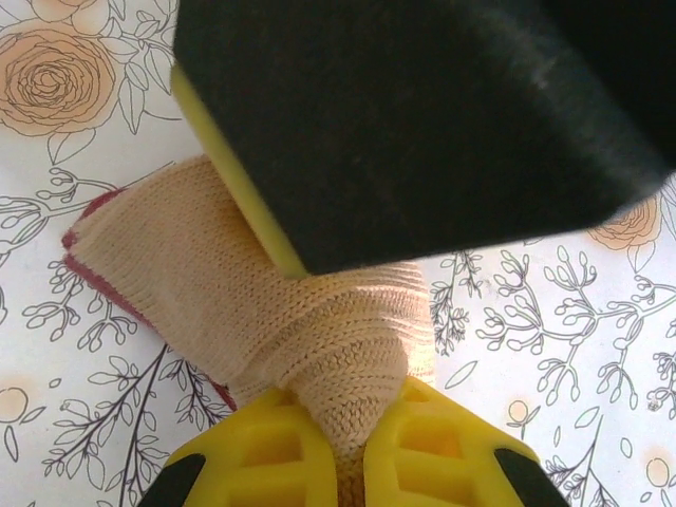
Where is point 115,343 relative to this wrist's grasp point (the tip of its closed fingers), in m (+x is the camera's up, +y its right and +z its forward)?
(0.009, -0.067, 0.023)

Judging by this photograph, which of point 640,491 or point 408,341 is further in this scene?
point 640,491

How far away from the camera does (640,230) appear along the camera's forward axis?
6.18 inches

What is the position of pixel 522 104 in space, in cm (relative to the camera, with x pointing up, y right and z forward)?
(1.2, 1.4, 3.2)

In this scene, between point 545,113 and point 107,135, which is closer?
point 545,113

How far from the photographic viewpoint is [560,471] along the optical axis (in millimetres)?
133

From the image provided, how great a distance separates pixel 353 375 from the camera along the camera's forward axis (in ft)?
0.231

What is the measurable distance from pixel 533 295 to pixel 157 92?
144 millimetres

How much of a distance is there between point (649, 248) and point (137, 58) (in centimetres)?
19.6

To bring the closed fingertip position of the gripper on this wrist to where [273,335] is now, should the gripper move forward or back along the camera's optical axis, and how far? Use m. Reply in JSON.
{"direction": "back", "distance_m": 0.018}

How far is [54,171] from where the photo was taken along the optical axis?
0.123m

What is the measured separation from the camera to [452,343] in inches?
5.32

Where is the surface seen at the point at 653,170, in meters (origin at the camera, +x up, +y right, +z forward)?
(0.007, 0.025, 0.033)

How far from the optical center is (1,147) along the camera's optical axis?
12.1cm

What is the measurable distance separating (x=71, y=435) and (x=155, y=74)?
0.112m

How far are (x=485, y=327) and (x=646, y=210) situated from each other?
0.085 m

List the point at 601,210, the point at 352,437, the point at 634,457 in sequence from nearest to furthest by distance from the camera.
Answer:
the point at 601,210
the point at 352,437
the point at 634,457

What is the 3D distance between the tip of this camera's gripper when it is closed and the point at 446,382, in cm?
5.0

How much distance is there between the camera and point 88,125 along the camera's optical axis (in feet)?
0.417

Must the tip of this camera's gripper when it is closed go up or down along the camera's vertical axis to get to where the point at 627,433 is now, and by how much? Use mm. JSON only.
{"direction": "down", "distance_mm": 27}

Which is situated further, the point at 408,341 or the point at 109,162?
the point at 109,162

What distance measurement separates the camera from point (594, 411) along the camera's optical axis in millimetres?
140

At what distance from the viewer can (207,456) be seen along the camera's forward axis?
0.063m

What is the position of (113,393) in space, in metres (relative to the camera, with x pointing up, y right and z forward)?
(-0.039, -0.064, 0.115)

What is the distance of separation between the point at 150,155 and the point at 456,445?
0.118m

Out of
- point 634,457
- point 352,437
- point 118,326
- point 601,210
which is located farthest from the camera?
point 634,457

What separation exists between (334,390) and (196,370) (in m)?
0.065
